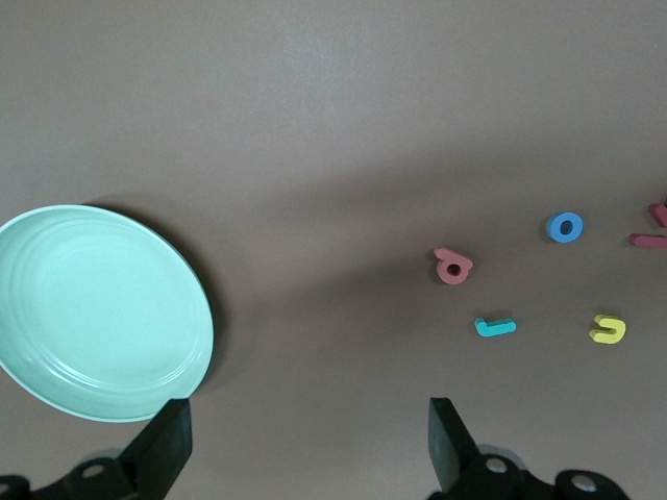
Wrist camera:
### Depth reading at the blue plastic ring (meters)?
0.315 meters

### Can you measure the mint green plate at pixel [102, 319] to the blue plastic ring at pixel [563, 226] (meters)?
0.392 meters

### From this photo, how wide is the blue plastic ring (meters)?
0.028 meters

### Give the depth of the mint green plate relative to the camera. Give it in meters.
0.350 meters

